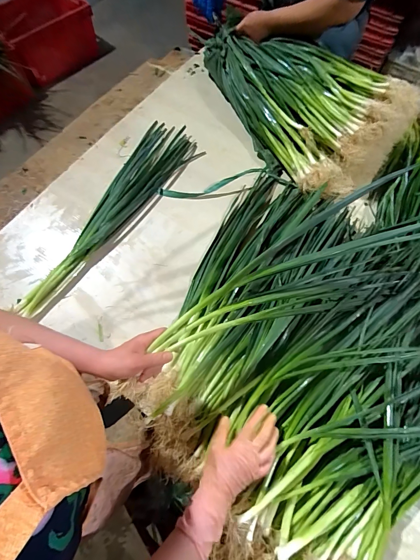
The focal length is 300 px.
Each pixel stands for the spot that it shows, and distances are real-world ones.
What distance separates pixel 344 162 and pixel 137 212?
0.57 m

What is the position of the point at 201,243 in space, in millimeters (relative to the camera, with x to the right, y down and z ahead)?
(-22, -95, 791)

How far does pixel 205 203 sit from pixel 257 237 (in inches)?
7.50

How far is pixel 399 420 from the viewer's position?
0.56 m

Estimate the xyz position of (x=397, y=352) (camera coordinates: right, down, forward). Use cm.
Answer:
(35.1, 13.5, 56.1)

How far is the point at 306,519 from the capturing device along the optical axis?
20.53 inches

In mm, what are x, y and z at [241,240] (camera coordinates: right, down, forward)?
(82, -102, 778)

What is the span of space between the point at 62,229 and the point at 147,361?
1.728 ft

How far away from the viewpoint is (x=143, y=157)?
913 mm

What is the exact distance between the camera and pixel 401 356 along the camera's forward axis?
564 millimetres

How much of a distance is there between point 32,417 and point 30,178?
0.84 metres

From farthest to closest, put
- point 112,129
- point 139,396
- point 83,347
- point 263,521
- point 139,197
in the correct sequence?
point 112,129
point 139,197
point 139,396
point 263,521
point 83,347

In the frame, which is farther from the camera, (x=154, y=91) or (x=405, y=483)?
(x=154, y=91)

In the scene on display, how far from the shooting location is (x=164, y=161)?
89.6cm

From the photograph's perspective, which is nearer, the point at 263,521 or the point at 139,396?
the point at 263,521

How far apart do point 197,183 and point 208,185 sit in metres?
0.03

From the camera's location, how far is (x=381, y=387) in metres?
0.56

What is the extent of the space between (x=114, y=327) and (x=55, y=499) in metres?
0.49

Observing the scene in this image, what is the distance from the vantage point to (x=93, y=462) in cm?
30.0

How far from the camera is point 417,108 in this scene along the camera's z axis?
866 mm

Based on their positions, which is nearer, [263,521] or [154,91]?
[263,521]

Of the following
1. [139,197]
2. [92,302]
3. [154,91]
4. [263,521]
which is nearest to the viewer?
[263,521]

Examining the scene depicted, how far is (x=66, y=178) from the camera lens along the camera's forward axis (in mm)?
871
